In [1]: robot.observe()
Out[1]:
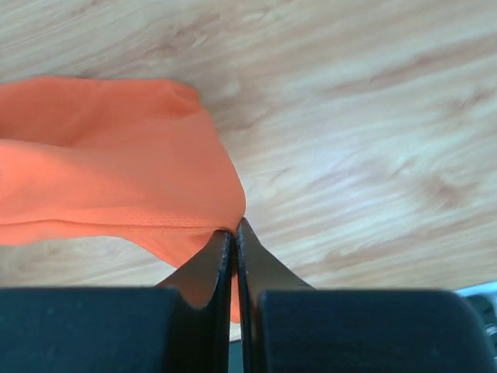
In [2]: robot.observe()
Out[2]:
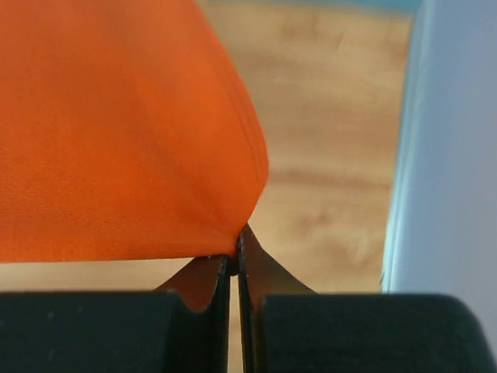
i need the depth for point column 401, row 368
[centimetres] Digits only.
3.0

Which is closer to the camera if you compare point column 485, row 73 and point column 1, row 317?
point column 1, row 317

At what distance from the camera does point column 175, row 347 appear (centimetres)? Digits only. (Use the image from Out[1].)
4.0

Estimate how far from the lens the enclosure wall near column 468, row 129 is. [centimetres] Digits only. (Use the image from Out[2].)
43.5

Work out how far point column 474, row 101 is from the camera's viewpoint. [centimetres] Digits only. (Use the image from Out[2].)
42.7

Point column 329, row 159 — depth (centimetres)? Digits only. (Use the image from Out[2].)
46.0

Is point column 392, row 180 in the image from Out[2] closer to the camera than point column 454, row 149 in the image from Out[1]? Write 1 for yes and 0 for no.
0

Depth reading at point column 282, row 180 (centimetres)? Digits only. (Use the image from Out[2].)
44.0

